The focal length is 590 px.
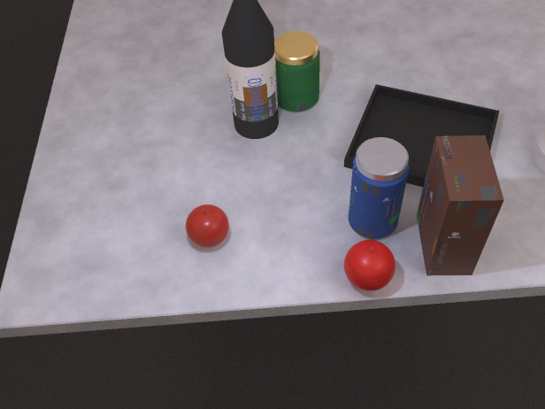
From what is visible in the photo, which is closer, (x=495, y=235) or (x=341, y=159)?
(x=495, y=235)

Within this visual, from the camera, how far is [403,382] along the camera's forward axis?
1554 millimetres

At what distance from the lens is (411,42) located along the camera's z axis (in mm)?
1114

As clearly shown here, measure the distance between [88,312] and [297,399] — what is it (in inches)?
35.02

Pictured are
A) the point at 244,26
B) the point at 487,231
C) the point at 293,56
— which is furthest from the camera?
the point at 293,56

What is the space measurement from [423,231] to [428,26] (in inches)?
20.15

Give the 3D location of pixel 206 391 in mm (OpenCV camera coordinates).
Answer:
(-176, 499, 1564)

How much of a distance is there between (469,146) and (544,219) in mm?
221

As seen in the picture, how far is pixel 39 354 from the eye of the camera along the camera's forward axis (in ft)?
5.420

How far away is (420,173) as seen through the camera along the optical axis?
91.2cm

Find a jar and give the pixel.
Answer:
[297,71]

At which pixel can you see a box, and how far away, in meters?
(457, 204), 0.678 meters

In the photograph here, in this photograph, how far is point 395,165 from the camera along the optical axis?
2.425 ft

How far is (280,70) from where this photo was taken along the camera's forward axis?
94.6 cm

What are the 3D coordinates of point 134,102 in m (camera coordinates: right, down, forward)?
(-0.246, -0.183, 1.048)

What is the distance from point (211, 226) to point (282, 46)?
0.328m

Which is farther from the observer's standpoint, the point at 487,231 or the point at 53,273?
the point at 53,273

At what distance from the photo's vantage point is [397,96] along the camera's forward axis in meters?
1.012

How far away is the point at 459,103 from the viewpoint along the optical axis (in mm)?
978
